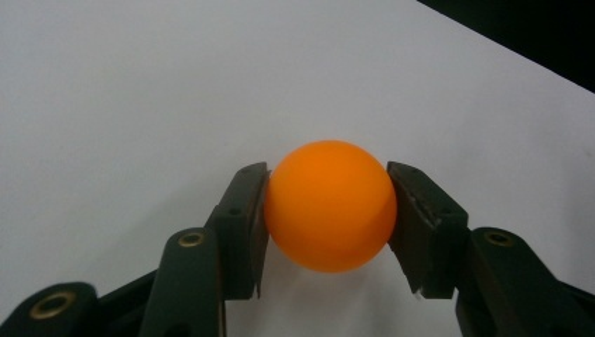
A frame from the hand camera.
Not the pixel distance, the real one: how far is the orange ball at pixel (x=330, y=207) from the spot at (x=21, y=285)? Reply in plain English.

Roughly 10.4 cm.

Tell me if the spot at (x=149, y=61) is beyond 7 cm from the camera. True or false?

true

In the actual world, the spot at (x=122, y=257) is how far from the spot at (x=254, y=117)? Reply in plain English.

Around 8.6 cm, point to point.

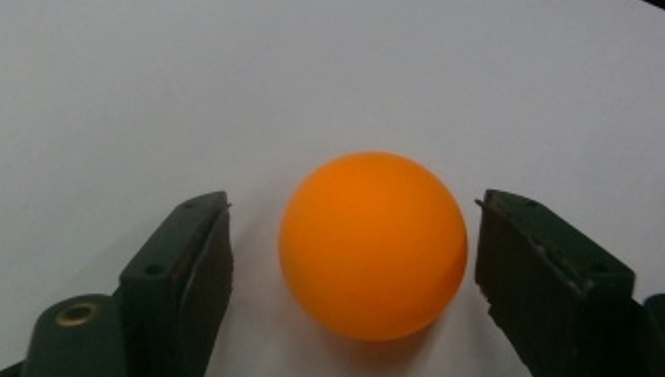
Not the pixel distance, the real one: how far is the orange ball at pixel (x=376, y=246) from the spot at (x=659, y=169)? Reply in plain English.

Roughly 12.6 cm.

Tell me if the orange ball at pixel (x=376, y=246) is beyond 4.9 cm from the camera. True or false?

true

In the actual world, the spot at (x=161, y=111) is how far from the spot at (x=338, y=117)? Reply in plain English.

Around 5.4 cm, point to point.

